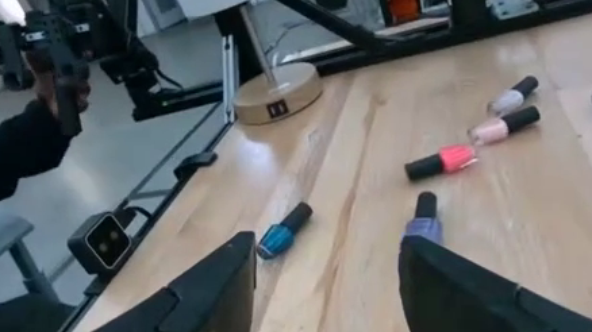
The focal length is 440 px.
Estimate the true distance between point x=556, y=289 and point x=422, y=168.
15.5 cm
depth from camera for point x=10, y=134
54.5 cm
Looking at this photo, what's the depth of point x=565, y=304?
24.8 cm
